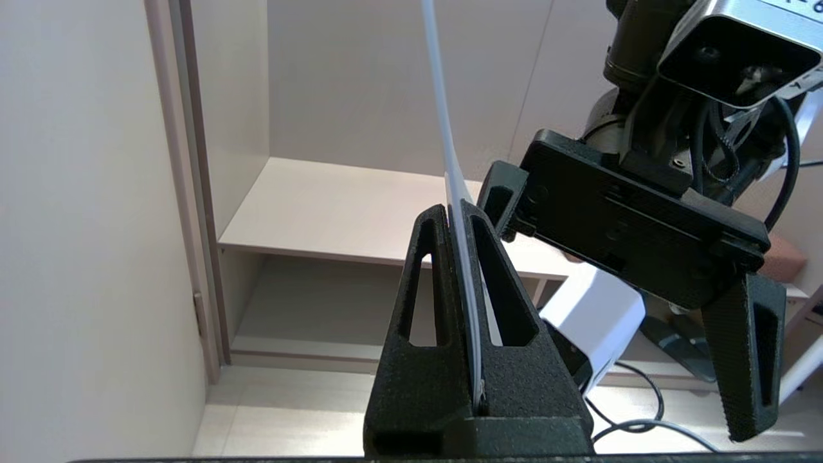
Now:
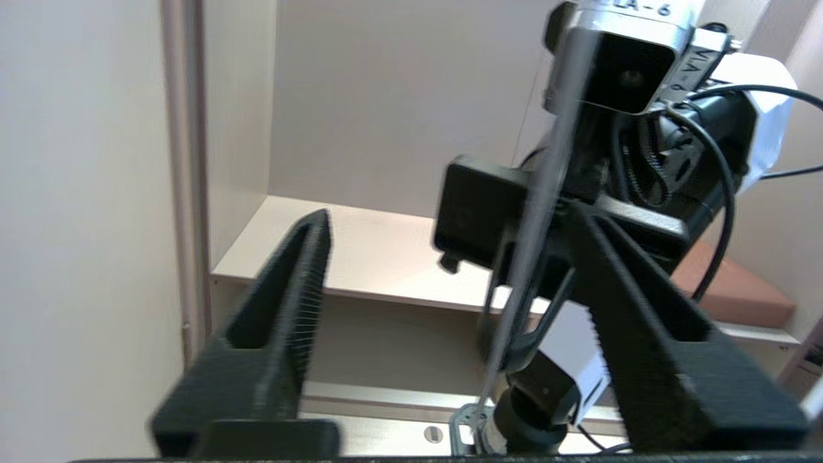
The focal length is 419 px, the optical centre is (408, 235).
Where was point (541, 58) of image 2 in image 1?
[553, 3]
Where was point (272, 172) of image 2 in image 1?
[270, 137]
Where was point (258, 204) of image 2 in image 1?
[260, 167]
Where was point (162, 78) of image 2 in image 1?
[150, 44]
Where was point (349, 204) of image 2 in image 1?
[353, 164]
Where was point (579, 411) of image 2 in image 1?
[588, 386]
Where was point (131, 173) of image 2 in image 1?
[127, 150]
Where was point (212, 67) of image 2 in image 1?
[202, 28]
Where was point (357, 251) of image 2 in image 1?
[363, 215]
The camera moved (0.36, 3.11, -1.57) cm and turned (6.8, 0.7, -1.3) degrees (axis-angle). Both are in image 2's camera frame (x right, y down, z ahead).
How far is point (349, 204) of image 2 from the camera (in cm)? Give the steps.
Match in image 1: (353, 164)
Lens distortion: small
Without the rotation = (353, 164) rotated by (-6.8, -0.7, 1.3) degrees = (350, 213)
Disparity in y = 213 - 204 = 9 px, too small to triangulate
Depth ~ 133.3 cm
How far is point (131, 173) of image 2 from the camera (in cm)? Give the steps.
Match in image 1: (127, 150)
Lens distortion: small
Without the rotation = (127, 150) rotated by (-6.8, -0.7, 1.3) degrees = (126, 194)
Disparity in y = 194 - 173 = 21 px
Pixels from centre = 194 - 235 = -41 px
Depth = (focal length * move down - pixels from centre * move ahead) / disparity = (419 * 3.11 - (-41) * (-1.57)) / 21 = (1303.09 - 64.37) / 21 = 1238.72 / 21 = 59.0 cm
